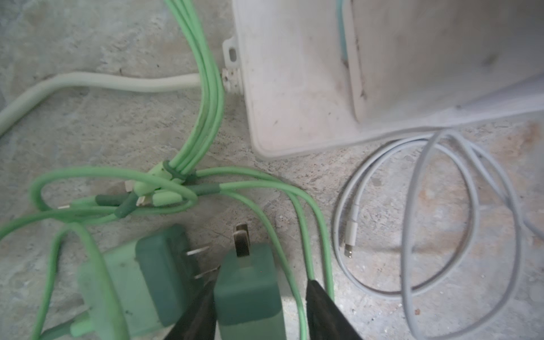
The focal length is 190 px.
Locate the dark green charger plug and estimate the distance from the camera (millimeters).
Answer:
(248,297), 73 millimeters

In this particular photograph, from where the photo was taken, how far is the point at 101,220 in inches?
4.15

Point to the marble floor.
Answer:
(88, 118)

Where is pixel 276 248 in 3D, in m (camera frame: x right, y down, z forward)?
(0.008, 0.038, 0.113)

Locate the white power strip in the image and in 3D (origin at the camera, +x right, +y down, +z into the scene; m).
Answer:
(294, 89), at (0.013, -0.037, 0.082)

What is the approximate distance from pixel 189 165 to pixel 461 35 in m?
0.097

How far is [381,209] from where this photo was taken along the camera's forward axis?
0.116m

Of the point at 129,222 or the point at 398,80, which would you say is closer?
the point at 398,80

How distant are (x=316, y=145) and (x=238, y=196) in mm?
50

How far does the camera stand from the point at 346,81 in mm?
82

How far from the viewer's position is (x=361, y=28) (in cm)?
6.9

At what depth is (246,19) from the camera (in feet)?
0.265

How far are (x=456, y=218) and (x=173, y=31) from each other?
0.653 feet

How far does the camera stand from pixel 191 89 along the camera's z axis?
11.0 centimetres

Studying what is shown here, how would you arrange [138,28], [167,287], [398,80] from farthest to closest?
1. [138,28]
2. [167,287]
3. [398,80]

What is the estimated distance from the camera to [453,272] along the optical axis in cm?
11.9

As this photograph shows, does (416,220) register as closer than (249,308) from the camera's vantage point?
No

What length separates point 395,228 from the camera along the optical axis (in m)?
0.117

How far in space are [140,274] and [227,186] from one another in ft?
0.179

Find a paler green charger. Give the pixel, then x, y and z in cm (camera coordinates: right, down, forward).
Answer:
[138, 276], at (-5.7, 4.1, 8.6)

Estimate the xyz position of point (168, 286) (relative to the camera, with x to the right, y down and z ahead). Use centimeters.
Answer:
(-4.3, 4.5, 8.6)

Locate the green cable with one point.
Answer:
(211, 89)
